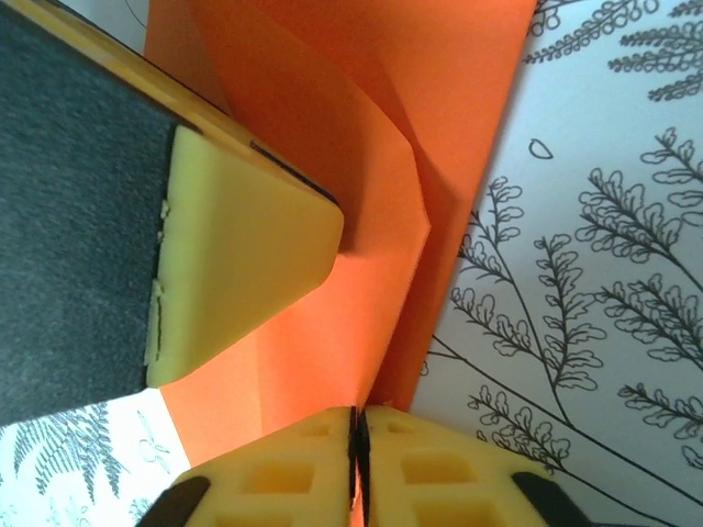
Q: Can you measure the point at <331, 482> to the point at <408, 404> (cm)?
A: 3.1 centimeters
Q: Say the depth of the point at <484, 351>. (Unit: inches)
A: 3.1 inches
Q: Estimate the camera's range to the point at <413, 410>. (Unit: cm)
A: 8.9 centimeters
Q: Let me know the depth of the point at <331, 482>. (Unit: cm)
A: 6.1 centimeters
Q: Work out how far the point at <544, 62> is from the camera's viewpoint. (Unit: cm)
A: 6.8 centimeters
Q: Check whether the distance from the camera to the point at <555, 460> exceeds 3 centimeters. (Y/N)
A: Y
